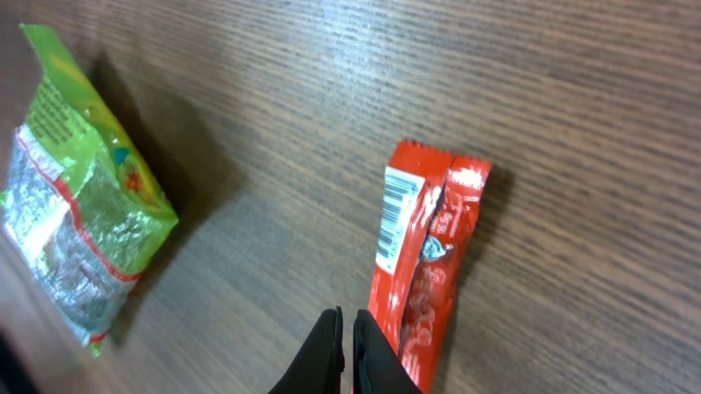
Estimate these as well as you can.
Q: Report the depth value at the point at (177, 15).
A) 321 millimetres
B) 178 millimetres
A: B)
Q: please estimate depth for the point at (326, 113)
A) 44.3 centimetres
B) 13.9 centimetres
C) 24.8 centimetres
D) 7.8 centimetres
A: B)
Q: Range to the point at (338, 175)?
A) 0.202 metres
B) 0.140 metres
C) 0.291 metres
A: B)
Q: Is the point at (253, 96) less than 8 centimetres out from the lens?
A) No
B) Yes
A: A)
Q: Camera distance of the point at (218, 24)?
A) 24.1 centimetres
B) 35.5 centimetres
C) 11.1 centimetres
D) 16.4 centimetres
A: D)
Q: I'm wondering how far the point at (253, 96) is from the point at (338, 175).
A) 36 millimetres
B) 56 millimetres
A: B)
